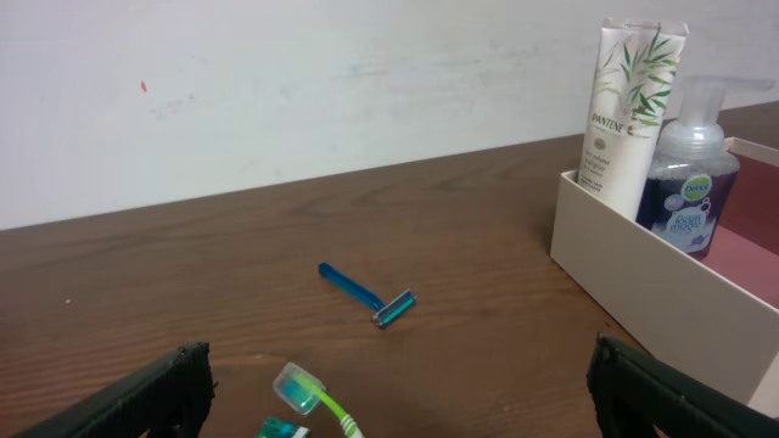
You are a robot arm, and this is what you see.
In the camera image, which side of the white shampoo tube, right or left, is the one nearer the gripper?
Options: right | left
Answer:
left
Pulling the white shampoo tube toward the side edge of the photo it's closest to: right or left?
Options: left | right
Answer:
right
